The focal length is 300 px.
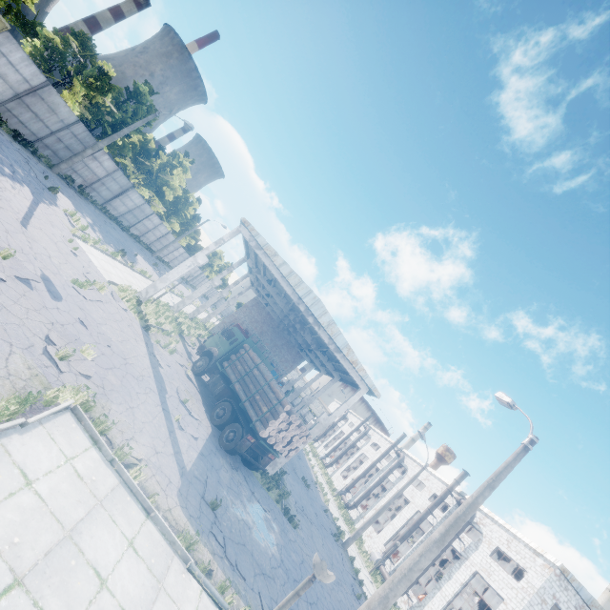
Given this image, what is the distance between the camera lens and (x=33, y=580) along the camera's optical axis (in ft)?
13.4

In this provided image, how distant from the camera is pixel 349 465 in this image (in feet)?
164

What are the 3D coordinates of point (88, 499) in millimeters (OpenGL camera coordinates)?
(-4071, -3660, -5727)

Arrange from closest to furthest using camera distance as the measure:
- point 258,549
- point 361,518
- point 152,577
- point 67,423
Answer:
1. point 152,577
2. point 67,423
3. point 258,549
4. point 361,518

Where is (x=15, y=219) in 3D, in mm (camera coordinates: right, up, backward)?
(-10559, 3114, -11133)

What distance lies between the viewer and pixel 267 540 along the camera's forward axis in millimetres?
11648

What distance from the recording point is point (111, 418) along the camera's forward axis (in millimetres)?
8055

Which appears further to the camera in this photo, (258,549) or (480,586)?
(480,586)

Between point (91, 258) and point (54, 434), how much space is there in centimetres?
1272

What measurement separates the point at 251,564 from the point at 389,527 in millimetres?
30888

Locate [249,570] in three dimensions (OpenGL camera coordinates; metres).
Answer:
(-1.66, -7.89, -9.07)

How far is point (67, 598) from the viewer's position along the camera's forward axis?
14.1ft

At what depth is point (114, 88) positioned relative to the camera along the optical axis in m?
22.9

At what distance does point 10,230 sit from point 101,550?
1054 centimetres

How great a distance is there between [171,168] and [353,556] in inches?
1532

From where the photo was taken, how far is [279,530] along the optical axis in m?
13.6

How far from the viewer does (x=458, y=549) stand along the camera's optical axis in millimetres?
26266

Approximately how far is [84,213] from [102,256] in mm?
6156

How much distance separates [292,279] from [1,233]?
13.1m

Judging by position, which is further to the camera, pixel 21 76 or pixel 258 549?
pixel 21 76

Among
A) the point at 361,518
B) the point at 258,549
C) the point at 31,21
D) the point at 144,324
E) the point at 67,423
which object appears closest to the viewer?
the point at 67,423

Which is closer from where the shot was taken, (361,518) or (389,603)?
(389,603)

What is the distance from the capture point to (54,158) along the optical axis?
875 inches
